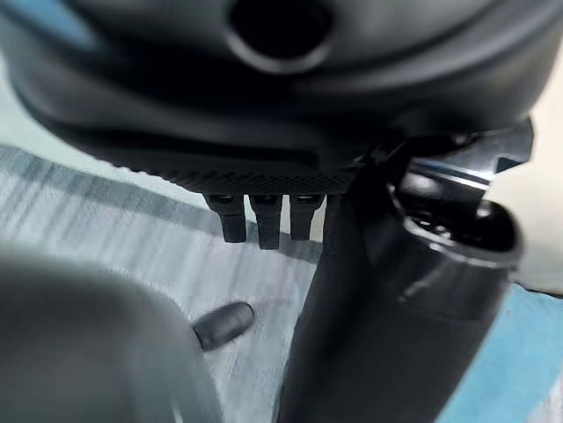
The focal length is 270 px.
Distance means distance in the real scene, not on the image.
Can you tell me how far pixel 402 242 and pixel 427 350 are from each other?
0.090 ft

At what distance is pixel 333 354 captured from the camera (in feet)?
0.24

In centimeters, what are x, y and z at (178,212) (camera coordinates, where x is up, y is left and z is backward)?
(2.2, 27.8, -64.0)

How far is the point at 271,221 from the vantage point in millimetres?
142

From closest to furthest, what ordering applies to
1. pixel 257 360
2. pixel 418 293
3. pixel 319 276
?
pixel 418 293, pixel 319 276, pixel 257 360

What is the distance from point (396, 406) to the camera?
2.79 inches

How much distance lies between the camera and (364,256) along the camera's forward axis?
0.06m

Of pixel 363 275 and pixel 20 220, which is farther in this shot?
pixel 20 220

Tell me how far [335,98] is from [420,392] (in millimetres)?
74

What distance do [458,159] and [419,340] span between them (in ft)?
0.14

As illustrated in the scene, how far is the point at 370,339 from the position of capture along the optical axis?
0.07 meters

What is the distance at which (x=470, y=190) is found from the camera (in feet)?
0.20

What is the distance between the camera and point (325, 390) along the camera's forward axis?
3.07 inches

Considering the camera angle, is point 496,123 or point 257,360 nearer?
point 496,123

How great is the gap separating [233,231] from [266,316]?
0.51m

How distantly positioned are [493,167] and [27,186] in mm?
872

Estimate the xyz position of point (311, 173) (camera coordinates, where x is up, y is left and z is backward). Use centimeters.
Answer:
(1.3, -0.5, -7.1)

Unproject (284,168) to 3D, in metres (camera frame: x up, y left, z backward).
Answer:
(0.014, 0.002, -0.069)

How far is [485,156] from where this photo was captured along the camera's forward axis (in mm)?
61

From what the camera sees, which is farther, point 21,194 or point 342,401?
point 21,194

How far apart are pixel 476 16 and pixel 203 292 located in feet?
2.12

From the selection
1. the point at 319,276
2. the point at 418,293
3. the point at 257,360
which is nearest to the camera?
the point at 418,293

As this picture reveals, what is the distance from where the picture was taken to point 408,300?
2.30 inches
